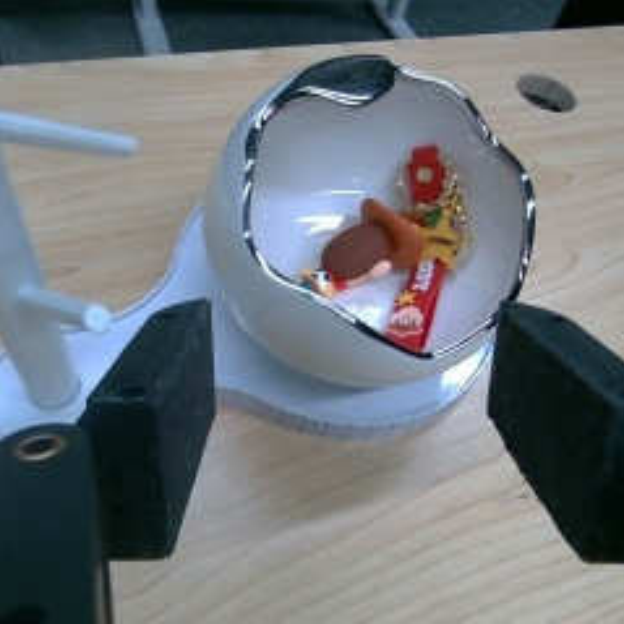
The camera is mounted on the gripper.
* **object width the white bowl at (x=325, y=137) (cm):** 12.8
* **viewer distance to the white bowl at (x=325, y=137) (cm):** 25.9
